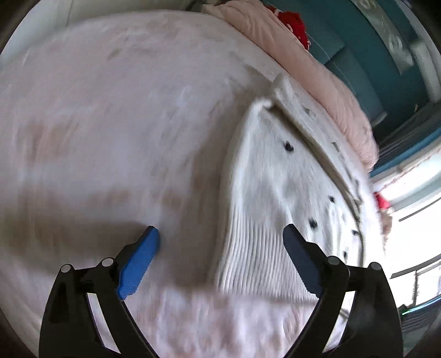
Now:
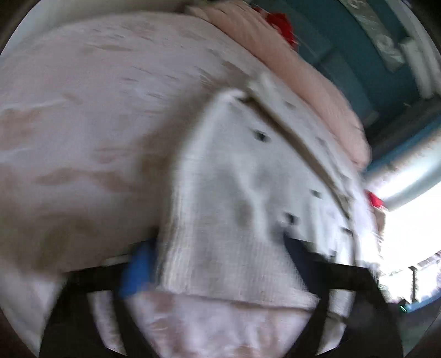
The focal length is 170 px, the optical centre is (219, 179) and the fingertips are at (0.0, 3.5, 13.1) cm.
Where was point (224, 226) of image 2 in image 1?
[267, 232]
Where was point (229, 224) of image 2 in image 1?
[270, 230]
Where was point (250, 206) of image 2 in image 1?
[283, 213]
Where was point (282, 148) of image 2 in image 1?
[304, 156]
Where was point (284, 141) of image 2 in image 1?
[305, 150]
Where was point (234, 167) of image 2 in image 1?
[269, 178]
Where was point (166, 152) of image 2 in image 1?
[216, 166]
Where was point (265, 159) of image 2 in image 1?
[291, 168]
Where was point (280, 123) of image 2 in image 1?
[301, 131]
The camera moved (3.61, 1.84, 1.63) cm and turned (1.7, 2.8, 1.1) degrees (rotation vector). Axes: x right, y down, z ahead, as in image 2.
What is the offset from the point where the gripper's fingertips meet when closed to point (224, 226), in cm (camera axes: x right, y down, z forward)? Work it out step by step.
In image 1: (267, 232)
Lens distortion: too large to triangulate
Depth: about 13.2 cm
Right of the camera: about 0.3 cm
Down from the camera: about 3.8 cm
From the fingertips = (right, down, depth) - fingertips = (0.3, 3.8, 13.2) - (0.0, 3.5, 13.1) = (0.3, 0.3, 0.1) cm
Between the fingers? yes
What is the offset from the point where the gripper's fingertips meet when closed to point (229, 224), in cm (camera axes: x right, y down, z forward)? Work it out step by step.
In image 1: (270, 230)
Lens distortion: too large to triangulate
Depth: about 13.6 cm
Right of the camera = (x - centre x) * depth / focal length = (229 - 219) * 13.6 / 170 = 0.8 cm
Down from the camera = (y - centre y) * depth / focal length = (224 - 179) * 13.6 / 170 = 3.6 cm
From the fingertips = (right, down, depth) - fingertips = (0.8, 3.6, 13.6) - (0.0, 3.5, 13.1) = (0.8, 0.1, 0.5) cm
Between the fingers? yes
